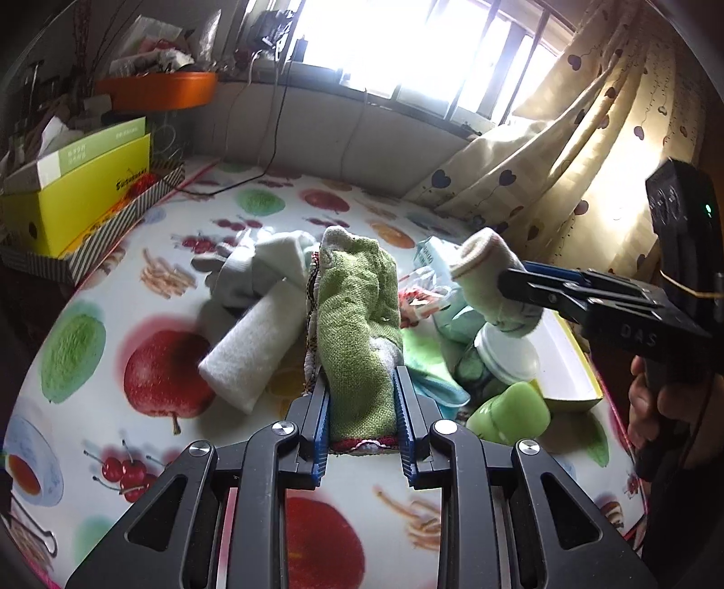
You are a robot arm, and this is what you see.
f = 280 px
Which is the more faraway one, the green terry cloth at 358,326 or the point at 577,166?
the point at 577,166
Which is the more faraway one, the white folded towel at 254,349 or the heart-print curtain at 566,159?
the heart-print curtain
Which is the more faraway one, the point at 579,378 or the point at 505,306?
the point at 579,378
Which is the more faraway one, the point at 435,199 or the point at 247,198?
the point at 435,199
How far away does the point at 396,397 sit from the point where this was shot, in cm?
10.3 cm
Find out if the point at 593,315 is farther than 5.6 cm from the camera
yes
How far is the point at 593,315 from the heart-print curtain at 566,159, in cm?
69.5 cm
